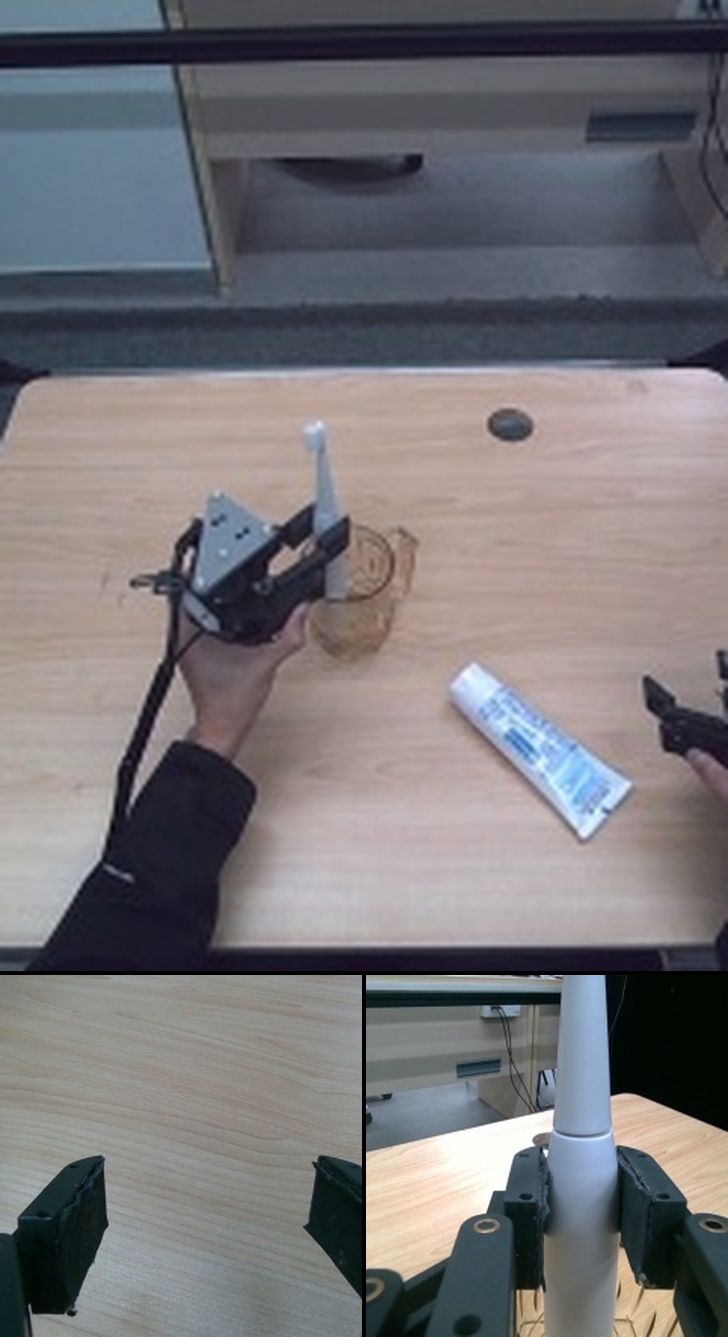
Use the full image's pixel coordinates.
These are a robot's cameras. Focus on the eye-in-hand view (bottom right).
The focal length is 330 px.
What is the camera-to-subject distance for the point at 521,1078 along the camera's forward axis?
1.588 m

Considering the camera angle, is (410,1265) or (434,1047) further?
(434,1047)

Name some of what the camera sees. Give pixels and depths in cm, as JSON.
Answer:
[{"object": "upright white electric toothbrush", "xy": [582, 1194], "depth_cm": 9.2}]

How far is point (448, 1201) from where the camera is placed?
0.311 meters

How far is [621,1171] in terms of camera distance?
9.7 centimetres

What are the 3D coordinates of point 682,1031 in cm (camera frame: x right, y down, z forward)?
(52.7, -48.6, 127.6)

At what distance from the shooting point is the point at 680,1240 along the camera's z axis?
0.245 feet

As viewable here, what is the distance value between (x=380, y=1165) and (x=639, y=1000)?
49.80 inches

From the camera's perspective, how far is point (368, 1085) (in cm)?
121.4

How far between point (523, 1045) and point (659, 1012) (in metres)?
0.603

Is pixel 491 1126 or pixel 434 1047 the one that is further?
pixel 434 1047

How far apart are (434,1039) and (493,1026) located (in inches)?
10.23

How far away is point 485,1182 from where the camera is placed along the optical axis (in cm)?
34.2

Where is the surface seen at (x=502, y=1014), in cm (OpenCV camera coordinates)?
(-18.7, -59.2, 137.2)

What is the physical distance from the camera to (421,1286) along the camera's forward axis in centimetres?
6.7

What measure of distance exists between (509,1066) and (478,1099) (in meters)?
0.585

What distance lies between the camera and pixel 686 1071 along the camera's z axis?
1288 mm

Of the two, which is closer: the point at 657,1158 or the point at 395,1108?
the point at 657,1158
